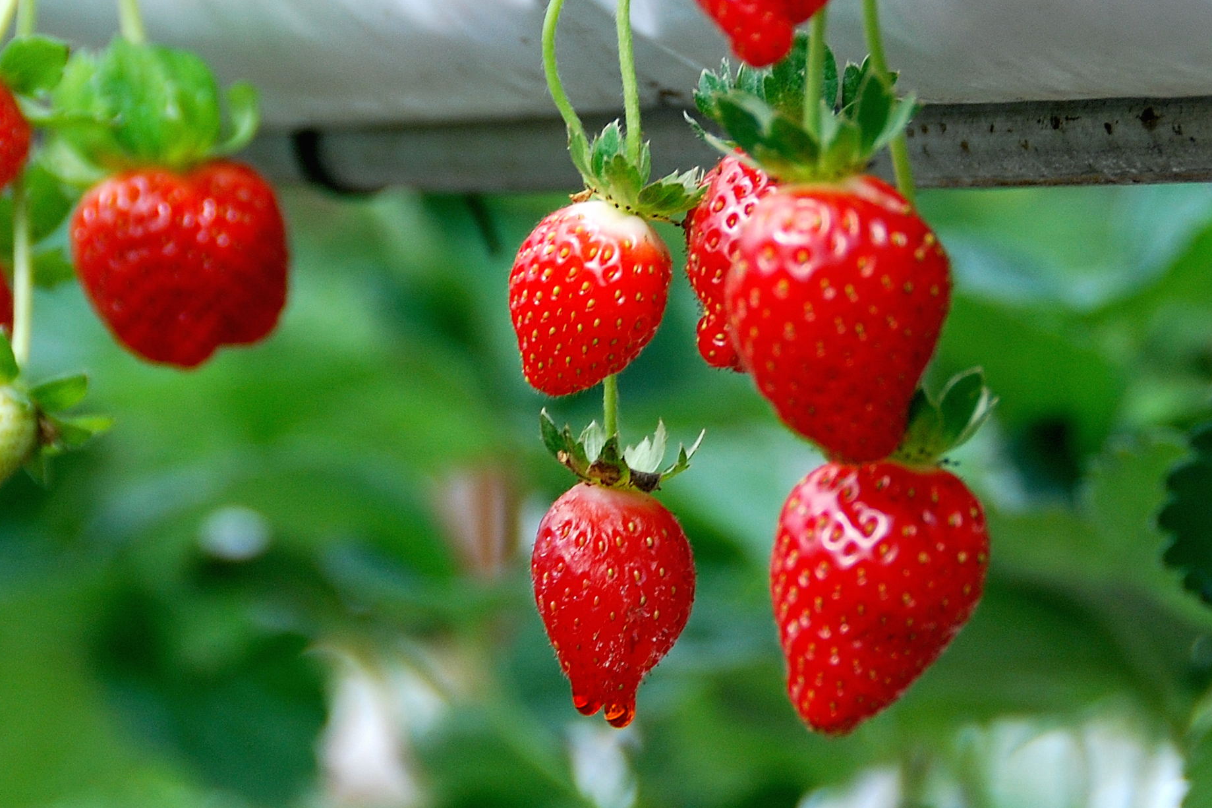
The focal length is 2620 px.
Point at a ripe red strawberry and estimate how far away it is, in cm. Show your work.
Location: (837, 310)
Opposite edges: (828, 185), (849, 459)
Apparent span = √((849 - 828)² + (459 - 185)²) = 275 px
Actual span ≈ 3.8 cm
Distance = focal length · actual span / apparent span = 2620 · 3.8 / 275 = 36.2 cm
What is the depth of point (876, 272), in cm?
36.3
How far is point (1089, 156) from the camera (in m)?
0.458
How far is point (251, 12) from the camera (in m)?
0.557
